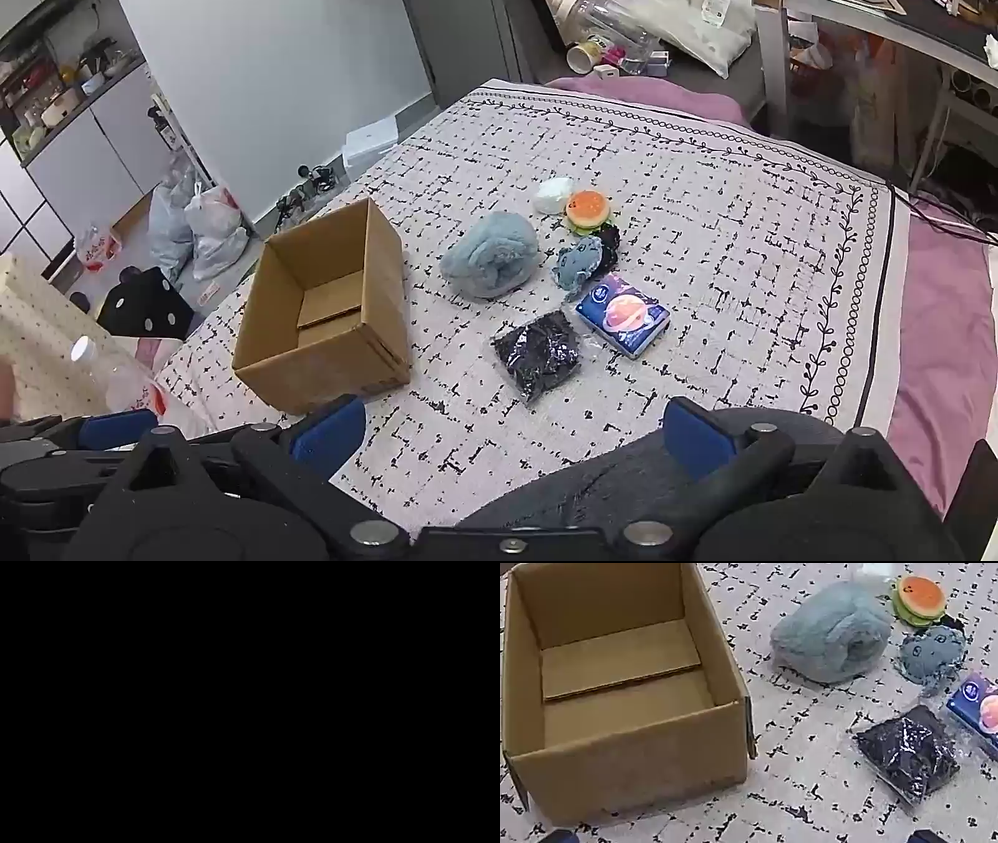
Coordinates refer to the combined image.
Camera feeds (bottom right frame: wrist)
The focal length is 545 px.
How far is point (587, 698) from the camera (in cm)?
44.1
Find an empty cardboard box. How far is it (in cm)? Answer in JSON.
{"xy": [623, 680], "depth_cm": 44.7}
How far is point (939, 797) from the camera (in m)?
0.387
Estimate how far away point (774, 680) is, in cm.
46.5
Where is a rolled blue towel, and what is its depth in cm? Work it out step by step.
Location: (831, 642)
Opposite edges: (794, 672), (879, 596)
Size in the image = sqrt((879 - 794)^2 + (672 - 596)^2) = 114 px
Actual size ≈ 9.4 cm
Depth = focal length * actual size / size in the image = 545 * 9.4 / 114 = 44.9 cm
